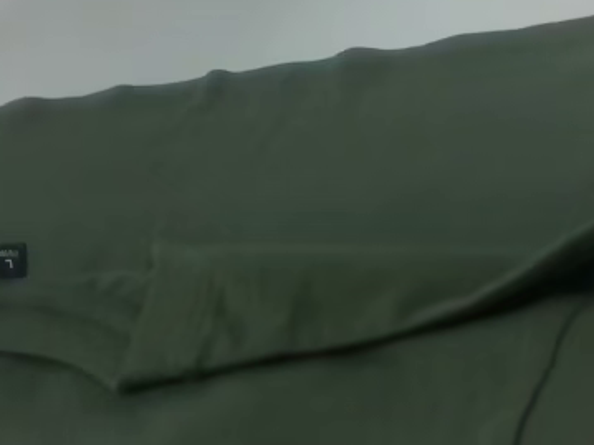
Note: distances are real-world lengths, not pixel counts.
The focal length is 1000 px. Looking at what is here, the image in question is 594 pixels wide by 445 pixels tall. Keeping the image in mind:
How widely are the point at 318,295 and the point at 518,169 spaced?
101 mm

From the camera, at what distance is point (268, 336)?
347mm

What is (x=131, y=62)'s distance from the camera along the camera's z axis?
0.677 m

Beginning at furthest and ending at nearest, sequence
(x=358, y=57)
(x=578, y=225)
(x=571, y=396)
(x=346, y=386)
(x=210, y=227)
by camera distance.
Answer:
(x=358, y=57) > (x=210, y=227) > (x=578, y=225) > (x=346, y=386) > (x=571, y=396)

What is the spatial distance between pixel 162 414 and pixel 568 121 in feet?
0.705

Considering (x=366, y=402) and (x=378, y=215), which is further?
(x=378, y=215)

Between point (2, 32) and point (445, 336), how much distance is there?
638 millimetres

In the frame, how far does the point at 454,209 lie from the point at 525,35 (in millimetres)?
168

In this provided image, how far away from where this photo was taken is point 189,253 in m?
0.416

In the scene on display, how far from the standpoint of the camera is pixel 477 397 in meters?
0.289

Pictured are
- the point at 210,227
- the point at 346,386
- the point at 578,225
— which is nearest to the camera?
the point at 346,386

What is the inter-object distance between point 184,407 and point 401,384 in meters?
0.073

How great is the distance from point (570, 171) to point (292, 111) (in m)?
0.172

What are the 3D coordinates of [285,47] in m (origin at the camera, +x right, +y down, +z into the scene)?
(-0.007, -0.107, 0.615)

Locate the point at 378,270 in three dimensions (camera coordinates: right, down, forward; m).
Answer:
(0.029, 0.017, 0.365)

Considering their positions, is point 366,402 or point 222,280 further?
point 222,280

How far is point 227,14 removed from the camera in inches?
27.91

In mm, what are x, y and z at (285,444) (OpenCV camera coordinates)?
(-3, 66, 298)

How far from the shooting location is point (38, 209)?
1.651ft

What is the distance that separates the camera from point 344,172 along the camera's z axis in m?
0.444

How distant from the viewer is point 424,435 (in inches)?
11.17

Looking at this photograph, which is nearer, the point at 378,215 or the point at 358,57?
the point at 378,215

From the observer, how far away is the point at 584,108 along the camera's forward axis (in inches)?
17.05
